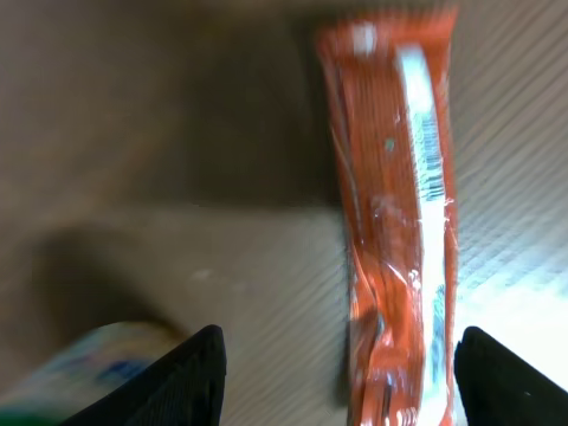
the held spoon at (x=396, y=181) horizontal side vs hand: Held spoon not found
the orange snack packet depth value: 5 inches
